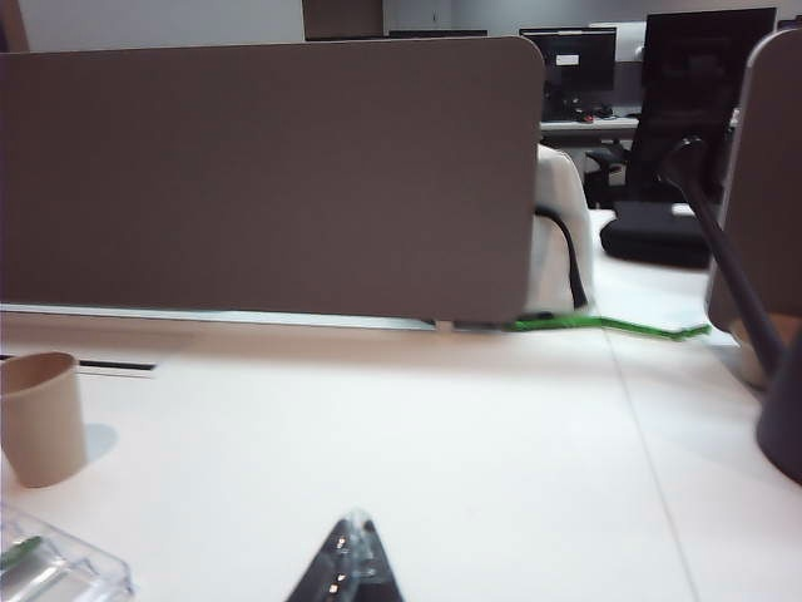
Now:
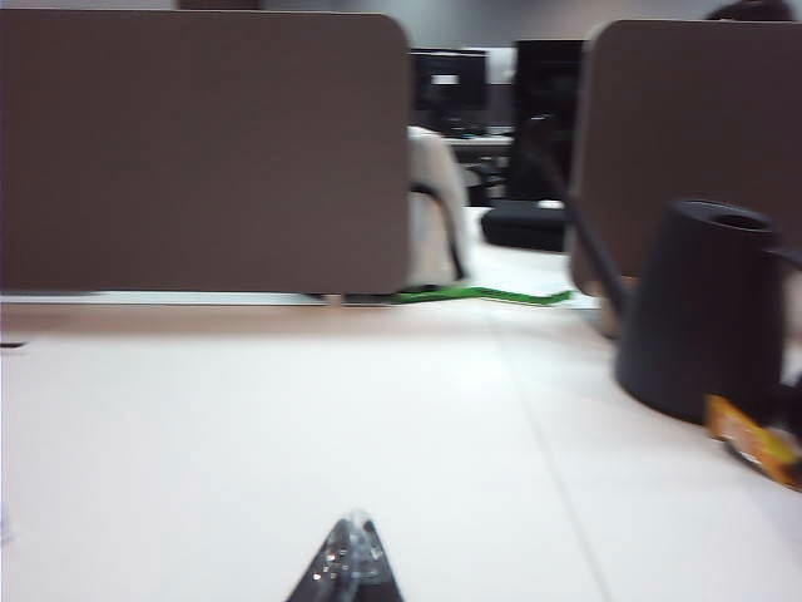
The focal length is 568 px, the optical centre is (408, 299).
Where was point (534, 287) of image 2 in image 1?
[664, 318]
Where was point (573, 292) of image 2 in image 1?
[709, 327]
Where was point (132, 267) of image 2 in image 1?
[257, 289]
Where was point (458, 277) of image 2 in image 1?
[577, 305]
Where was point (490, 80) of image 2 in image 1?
[618, 58]
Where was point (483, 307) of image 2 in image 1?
[604, 340]
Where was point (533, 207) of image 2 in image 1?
[663, 215]
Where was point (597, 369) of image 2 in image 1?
[736, 427]
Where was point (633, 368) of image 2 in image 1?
[779, 434]
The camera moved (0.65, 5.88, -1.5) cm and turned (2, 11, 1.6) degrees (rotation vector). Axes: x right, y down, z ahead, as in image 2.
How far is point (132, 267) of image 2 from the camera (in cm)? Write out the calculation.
Match in image 1: (257, 289)
Lens distortion: small
With the camera's turn undone = (257, 289) rotated by (-2, -11, -1.6) degrees = (132, 315)
Shift in y = 315 - 267 = 48 px
Pixels from centre = 315 - 299 = 16 px
Depth = (focal length · move down - pixels from centre · move ahead) / shift = (568 · 5.88 - 16 · (-1.5)) / 48 = (3339.84 - (-24)) / 48 = 3363.84 / 48 = 70.1 cm
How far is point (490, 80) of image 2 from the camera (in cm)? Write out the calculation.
Match in image 1: (618, 58)
Lens distortion: small
With the camera's turn undone = (618, 58) rotated by (-2, -11, -1.6) degrees = (493, 88)
Shift in y = 88 - 80 = 8 px, too small to triangulate
Depth by eye ≈ 366.1 cm
